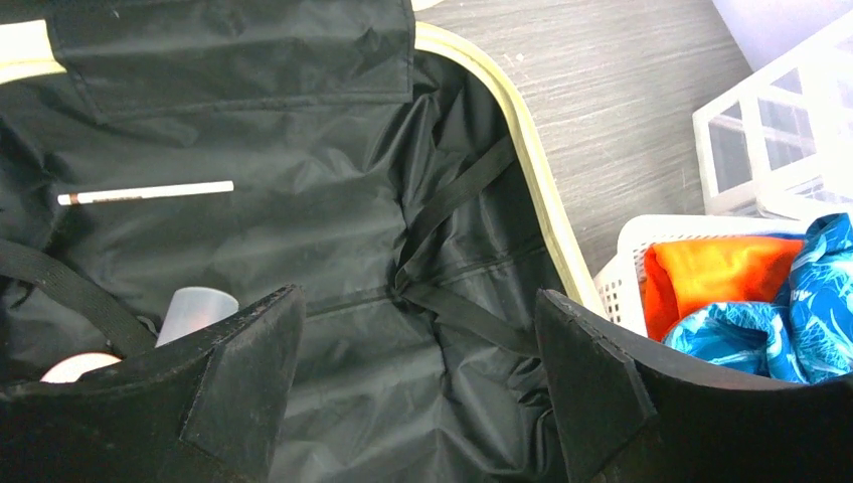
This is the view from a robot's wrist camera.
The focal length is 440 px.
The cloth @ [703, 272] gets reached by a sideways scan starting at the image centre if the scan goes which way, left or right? right
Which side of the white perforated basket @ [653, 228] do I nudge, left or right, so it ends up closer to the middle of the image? right
